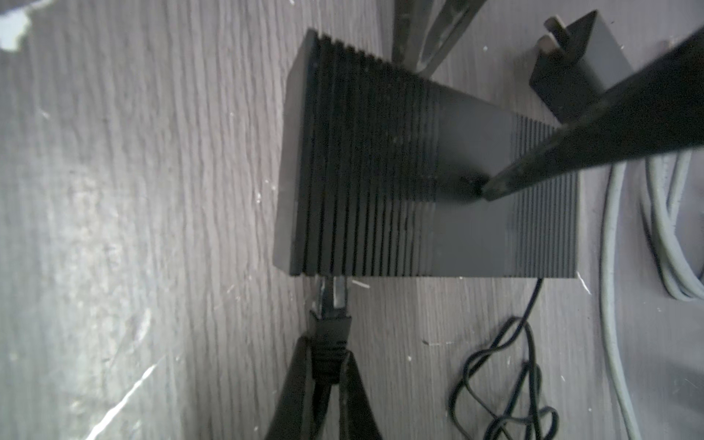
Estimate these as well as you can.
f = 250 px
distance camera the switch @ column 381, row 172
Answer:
About 73 millimetres.
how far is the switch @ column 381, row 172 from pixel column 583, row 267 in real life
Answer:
About 190 millimetres.
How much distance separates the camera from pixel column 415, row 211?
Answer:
About 78 millimetres.
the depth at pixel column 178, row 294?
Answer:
About 80 millimetres.
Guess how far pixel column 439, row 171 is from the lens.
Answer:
About 83 millimetres.
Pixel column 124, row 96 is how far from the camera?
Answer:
About 76 millimetres.
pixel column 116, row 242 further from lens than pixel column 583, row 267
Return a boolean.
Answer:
False
